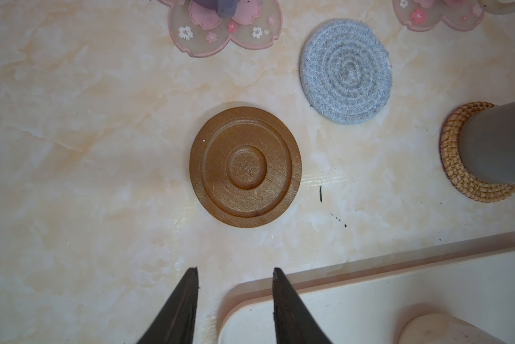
**Question:** Left or right: where is the brown disc coaster at <244, 166> relative to the jaws?
**Answer:** right

**Question:** Is the target, the rattan coaster at <451, 172>, left or right of where the fingers are?
**Answer:** right

**Question:** Approach-axis distance from fingertips to the rattan coaster at <451, 172>, please. [mm] Number only.
**Answer:** 126

**Question:** What's the remaining forward stroke to the brown disc coaster at <244, 166> (mm)? Number only.
**Answer:** 110

